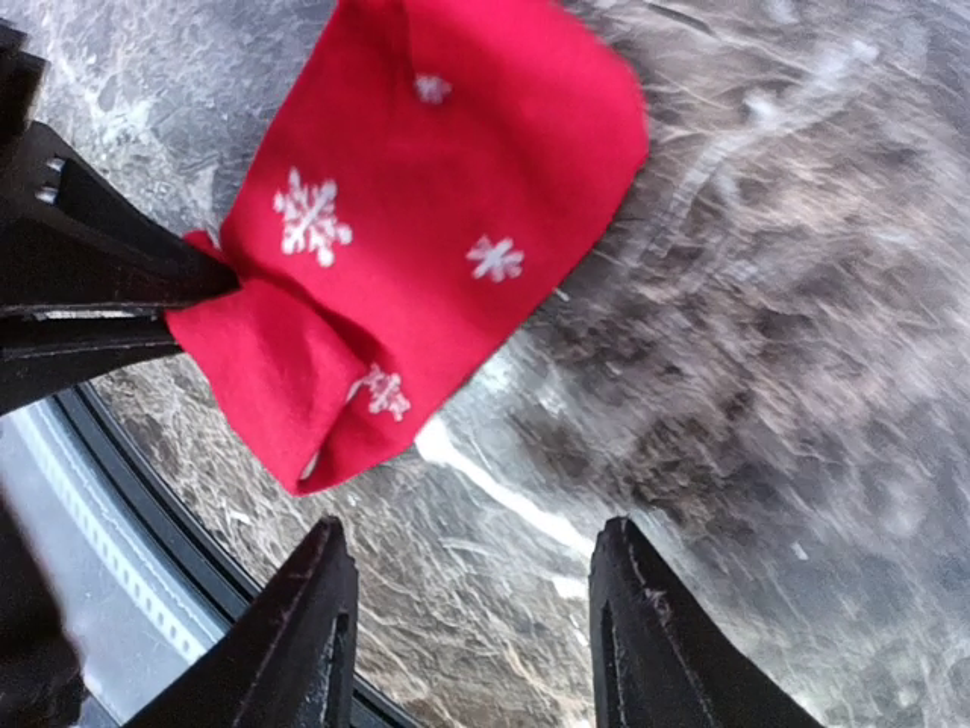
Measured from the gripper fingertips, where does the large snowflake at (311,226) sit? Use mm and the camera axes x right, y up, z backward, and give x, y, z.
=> [-41, 86, -30]
